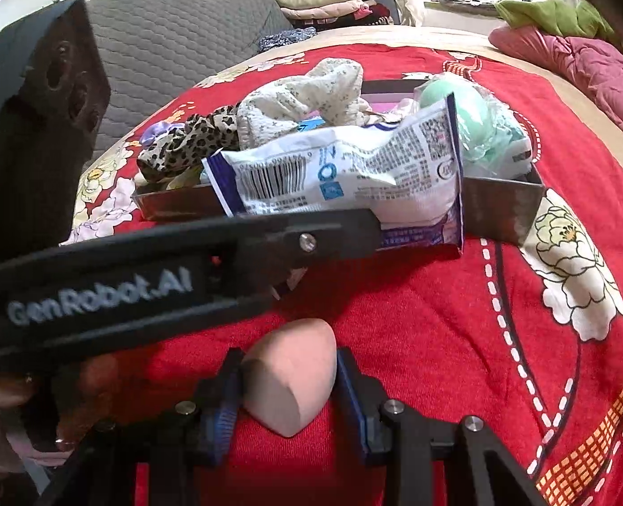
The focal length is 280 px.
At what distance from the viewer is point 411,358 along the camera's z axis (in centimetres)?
10.5

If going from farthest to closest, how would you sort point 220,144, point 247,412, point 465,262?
point 220,144 → point 465,262 → point 247,412

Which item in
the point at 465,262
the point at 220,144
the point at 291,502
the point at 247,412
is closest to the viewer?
the point at 291,502

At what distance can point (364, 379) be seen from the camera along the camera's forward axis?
89 mm

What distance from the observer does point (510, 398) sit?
0.264ft

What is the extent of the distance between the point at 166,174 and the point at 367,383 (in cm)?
17.5

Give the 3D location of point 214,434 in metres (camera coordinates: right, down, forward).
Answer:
(-0.026, 0.049, 0.059)

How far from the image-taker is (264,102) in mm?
136

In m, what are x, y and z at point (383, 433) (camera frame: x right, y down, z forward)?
(0.022, 0.050, 0.063)

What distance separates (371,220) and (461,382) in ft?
0.253

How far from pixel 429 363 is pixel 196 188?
170 millimetres

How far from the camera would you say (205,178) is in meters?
0.168

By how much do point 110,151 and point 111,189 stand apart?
0.298 metres

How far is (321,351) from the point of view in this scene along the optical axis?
3.98 inches

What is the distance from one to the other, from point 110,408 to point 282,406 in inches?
4.51

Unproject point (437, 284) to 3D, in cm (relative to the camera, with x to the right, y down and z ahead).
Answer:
(6.1, 1.4, 12.1)

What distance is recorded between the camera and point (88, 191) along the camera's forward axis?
32.3 centimetres

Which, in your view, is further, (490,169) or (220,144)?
(220,144)

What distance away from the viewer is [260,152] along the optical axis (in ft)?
0.342

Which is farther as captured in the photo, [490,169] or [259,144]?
[259,144]

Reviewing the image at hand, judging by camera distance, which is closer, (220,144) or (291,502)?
(291,502)

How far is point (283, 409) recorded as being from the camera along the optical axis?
0.090m
